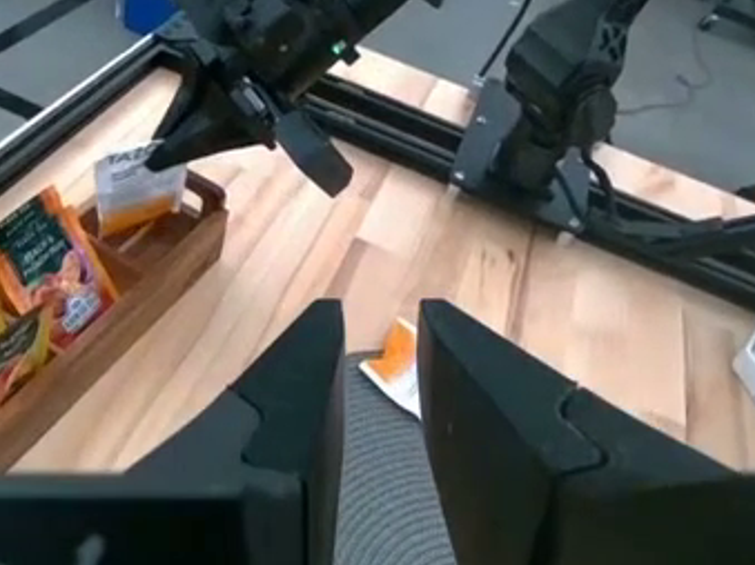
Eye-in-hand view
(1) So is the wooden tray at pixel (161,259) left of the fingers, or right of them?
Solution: left
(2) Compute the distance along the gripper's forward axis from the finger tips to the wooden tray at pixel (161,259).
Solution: 32.3 centimeters
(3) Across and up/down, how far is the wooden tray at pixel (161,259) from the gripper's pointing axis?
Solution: 11.0 centimeters to the left and 12.9 centimeters down
